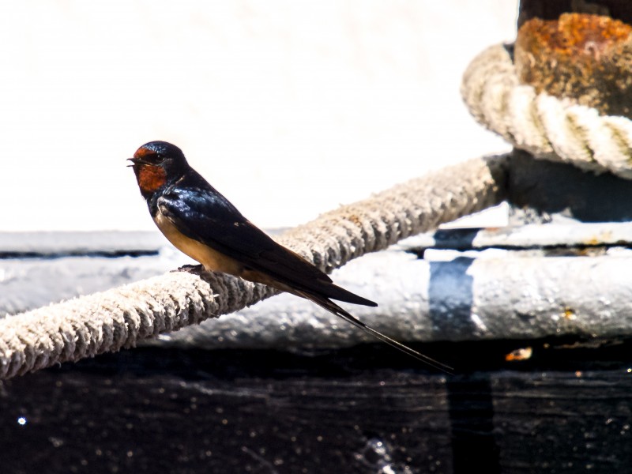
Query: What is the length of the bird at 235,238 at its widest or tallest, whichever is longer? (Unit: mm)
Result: 173 mm
